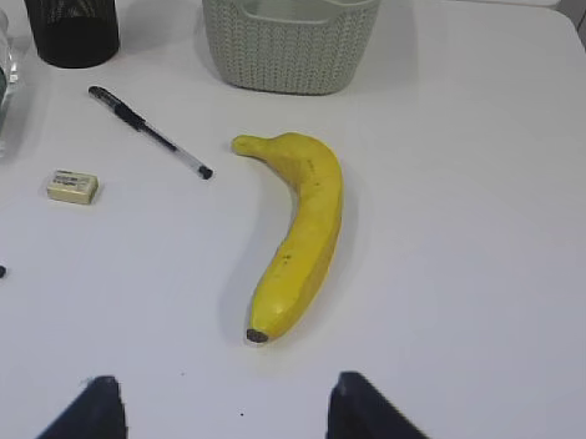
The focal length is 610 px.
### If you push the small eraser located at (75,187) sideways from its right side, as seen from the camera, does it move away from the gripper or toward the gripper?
away from the gripper

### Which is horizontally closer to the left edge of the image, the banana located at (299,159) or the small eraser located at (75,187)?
the small eraser

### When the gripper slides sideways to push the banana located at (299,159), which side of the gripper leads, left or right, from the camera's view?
right

